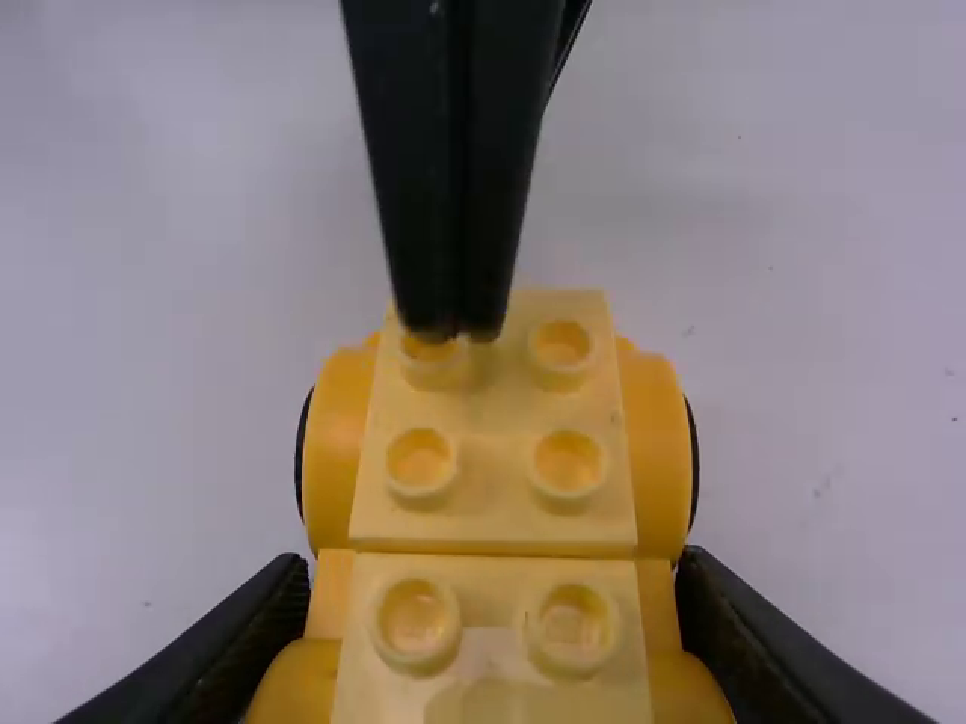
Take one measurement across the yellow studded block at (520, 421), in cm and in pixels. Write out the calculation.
Actual size ≈ 3.3 cm
Edges: (369, 417), (624, 424)
Apparent size = √((624 - 369)² + (424 - 417)²) = 255 px
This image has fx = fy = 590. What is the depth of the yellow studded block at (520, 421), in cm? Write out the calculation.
Depth = focal length · actual size / apparent size = 590 · 3.3 / 255 = 7.6 cm
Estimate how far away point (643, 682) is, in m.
0.061
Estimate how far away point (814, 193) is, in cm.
15.8
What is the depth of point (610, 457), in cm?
7.3
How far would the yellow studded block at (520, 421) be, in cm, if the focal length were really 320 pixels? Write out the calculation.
Depth = focal length · actual size / apparent size = 320 · 3.3 / 255 = 4.1 cm
